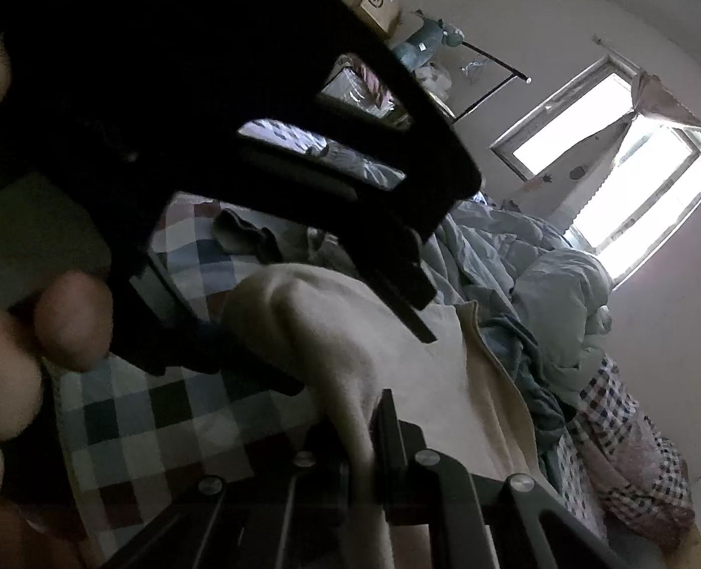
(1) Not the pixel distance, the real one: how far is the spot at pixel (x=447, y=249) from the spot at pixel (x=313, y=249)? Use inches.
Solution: Estimated: 11 in.
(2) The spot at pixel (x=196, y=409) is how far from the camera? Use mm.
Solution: Approximately 145 mm.
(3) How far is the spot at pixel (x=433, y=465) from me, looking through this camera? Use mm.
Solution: Roughly 72 mm from the viewpoint.
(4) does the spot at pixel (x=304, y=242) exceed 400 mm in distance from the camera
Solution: No.
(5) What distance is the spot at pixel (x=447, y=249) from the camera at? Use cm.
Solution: 48 cm.
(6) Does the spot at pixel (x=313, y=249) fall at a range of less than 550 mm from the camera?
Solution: Yes.
